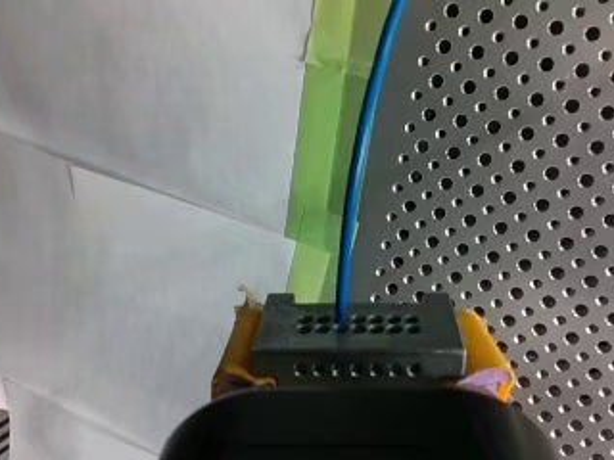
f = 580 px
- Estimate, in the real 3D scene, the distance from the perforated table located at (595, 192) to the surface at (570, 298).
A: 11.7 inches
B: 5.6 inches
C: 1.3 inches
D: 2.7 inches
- D: 2.7 inches
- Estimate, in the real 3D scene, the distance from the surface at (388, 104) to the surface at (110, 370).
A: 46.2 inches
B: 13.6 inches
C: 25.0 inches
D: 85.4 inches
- B: 13.6 inches
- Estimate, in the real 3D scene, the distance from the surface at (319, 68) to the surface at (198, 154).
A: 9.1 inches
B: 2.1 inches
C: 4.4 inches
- C: 4.4 inches
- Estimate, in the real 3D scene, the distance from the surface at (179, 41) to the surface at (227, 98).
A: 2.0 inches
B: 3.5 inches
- A: 2.0 inches
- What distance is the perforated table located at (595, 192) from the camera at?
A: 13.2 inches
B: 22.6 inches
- A: 13.2 inches
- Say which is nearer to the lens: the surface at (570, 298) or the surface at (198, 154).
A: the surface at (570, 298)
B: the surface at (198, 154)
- A: the surface at (570, 298)
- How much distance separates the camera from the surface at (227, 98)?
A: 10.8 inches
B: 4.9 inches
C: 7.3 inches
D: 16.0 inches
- D: 16.0 inches
